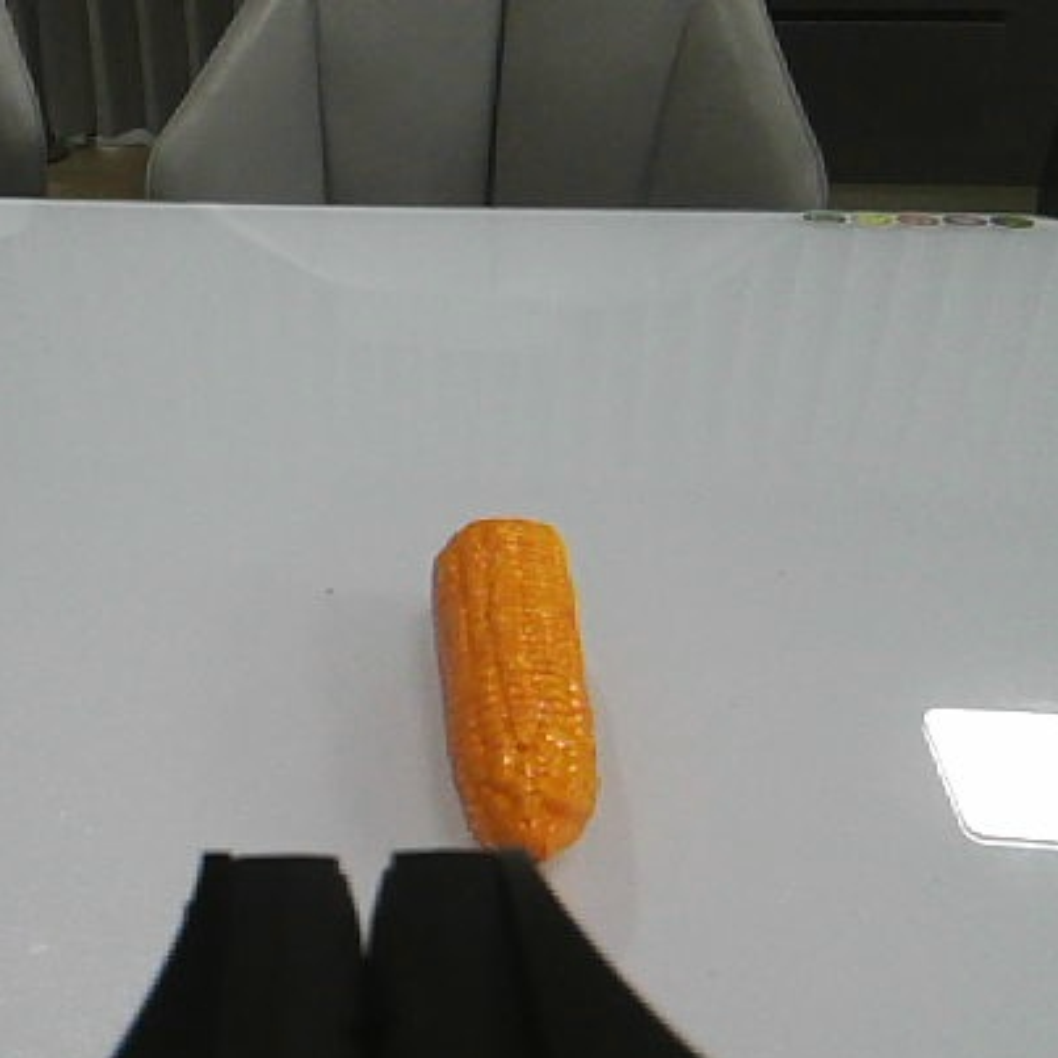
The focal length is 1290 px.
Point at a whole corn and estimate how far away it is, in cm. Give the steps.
Pixel: (507, 641)
Edge pixels: (445, 697), (583, 680)
Apparent span = sqrt((583 - 445)**2 + (697 - 680)**2) = 139 px
Real span ~ 3.8 cm
Distance = focal length * real span / apparent span = 1290 * 3.8 / 139 = 35.3 cm
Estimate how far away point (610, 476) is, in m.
0.527
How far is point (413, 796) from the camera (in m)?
0.366
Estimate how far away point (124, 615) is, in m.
0.443
